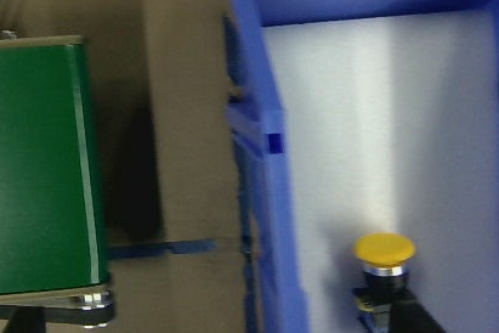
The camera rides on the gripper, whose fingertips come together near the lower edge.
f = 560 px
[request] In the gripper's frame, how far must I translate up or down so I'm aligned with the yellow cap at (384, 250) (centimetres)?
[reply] 5.8 centimetres down.
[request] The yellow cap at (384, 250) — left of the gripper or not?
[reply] No.
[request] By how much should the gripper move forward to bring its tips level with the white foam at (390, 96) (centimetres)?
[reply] 23.6 centimetres.
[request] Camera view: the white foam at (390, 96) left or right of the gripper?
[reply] Right.
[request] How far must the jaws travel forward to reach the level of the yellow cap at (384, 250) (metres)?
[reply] 0.215 metres.
